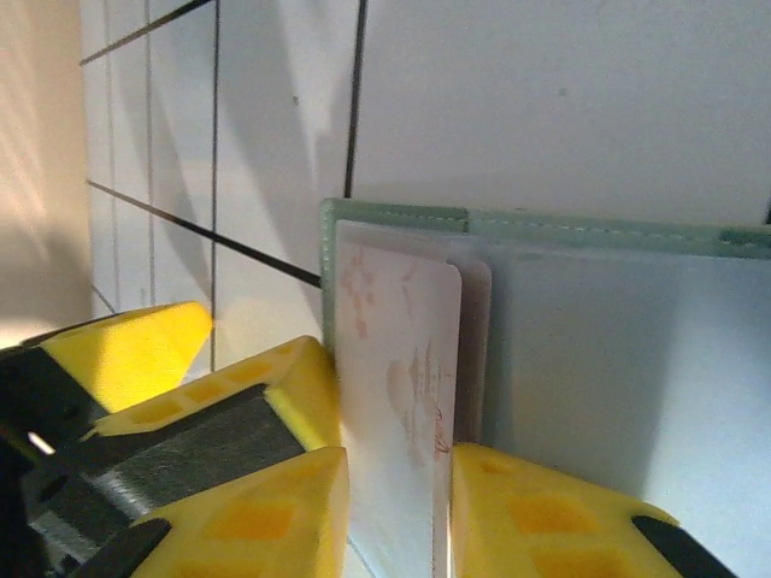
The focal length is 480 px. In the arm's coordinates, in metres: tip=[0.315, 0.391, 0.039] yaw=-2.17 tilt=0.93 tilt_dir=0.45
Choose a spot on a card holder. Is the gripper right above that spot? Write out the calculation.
Card holder: pixel (602, 361)
Spot straight below the gripper: (469, 442)
Offset right in the picture ≈ 0.029 m
Offset up in the picture ≈ 0.021 m
Picture right, in the arm's axes = (cos(yaw), sin(yaw)) = (cos(-2.17), sin(-2.17)) = (-0.564, -0.826)
Picture up, in the arm's axes = (-sin(yaw), cos(yaw)) = (0.826, -0.564)
Move = offset right × picture right + offset up × picture up = 0.029 × (-0.564, -0.826) + 0.021 × (0.826, -0.564) = (0.001, -0.036) m
Target = tip + move = (0.315, 0.391) + (0.001, -0.036) = (0.316, 0.355) m
Length of the move = √(0.001² + (-0.036)²) = 0.036 m
Lined up (within 0.02 m)? 0.036 ≥ 0.02, so no
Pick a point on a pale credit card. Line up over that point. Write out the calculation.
Pale credit card: pixel (398, 372)
Spot straight below the gripper: (469, 442)
Offset right in the picture ≈ -0.017 m
Offset up in the picture ≈ 0.014 m
Picture right, in the arm's axes = (cos(yaw), sin(yaw)) = (cos(-2.17), sin(-2.17)) = (-0.564, -0.826)
Picture up, in the arm's axes = (-sin(yaw), cos(yaw)) = (0.826, -0.564)
Move = offset right × picture right + offset up × picture up = -0.017 × (-0.564, -0.826) + 0.014 × (0.826, -0.564) = (0.021, 0.006) m
Target = tip + move = (0.315, 0.391) + (0.021, 0.006) = (0.336, 0.397) m
Length of the move = √(0.021² + 0.006²) = 0.022 m
Already lined up (within 0.02 m)? 0.022 ≥ 0.02, so no
